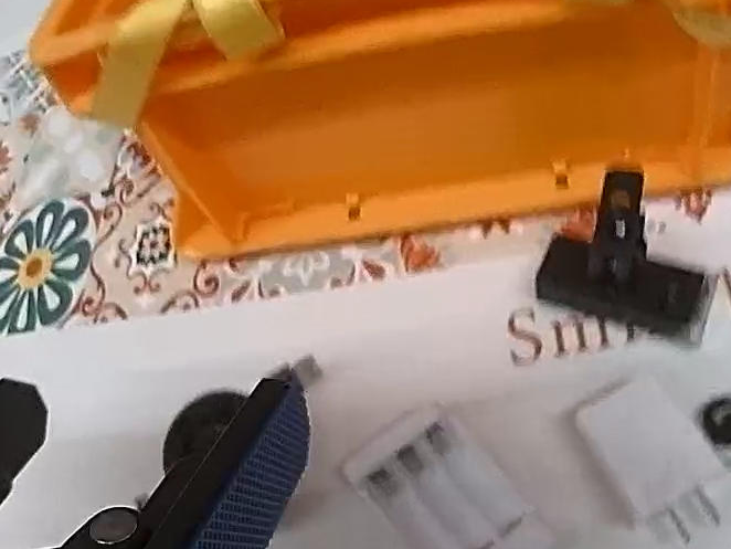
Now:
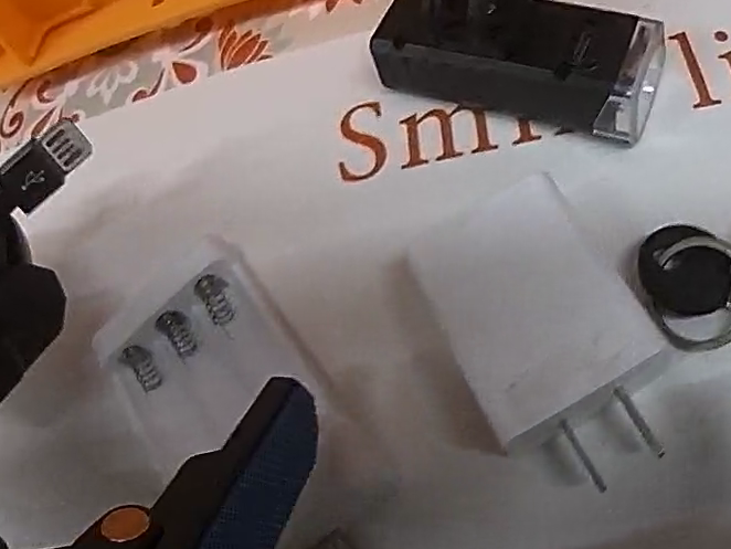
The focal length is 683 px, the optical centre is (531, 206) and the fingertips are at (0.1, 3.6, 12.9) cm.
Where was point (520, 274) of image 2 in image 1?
[644, 427]
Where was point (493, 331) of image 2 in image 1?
[630, 460]
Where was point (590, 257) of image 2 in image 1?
[683, 420]
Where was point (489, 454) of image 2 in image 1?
[623, 527]
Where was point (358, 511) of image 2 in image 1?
out of view
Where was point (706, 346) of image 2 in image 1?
out of view
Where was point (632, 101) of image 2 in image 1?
[701, 326]
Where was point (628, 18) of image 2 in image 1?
[698, 275]
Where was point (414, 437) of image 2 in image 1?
[575, 519]
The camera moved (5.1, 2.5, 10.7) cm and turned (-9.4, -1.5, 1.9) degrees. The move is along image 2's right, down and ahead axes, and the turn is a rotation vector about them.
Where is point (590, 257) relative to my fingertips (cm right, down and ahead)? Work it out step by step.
In image 1: (683, 420)
Lens distortion: too large to triangulate
Estimated depth ~ 13.1 cm
Right of the camera = (x - centre x) * depth / focal length = (590 - 531) * 13.1 / 683 = 1.1 cm
Down from the camera = (y - centre y) * depth / focal length = (257 - 206) * 13.1 / 683 = 1.0 cm
Offset = (right, down, depth) - fingertips = (1.1, 1.0, 13.1) - (0.1, 3.6, 12.9) = (1.0, -2.6, 0.2) cm
Between the fingers? no
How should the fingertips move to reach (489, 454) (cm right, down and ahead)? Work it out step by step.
In image 1: (623, 527)
Lens distortion: too large to triangulate
Estimated depth ~ 13.8 cm
Right of the camera ~ -0.9 cm
Down from the camera ~ 5.3 cm
Offset = (right, down, depth) - fingertips = (-0.9, 5.3, 13.8) - (0.1, 3.6, 12.9) = (-1.0, 1.7, 0.9) cm
Between the fingers? maybe
